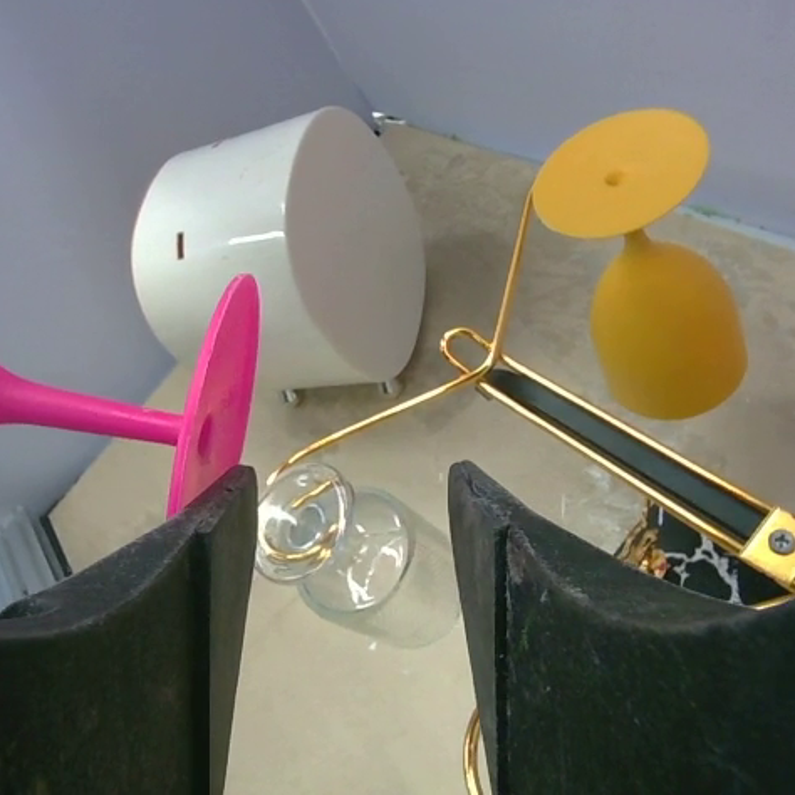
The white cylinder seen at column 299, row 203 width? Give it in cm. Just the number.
28.3
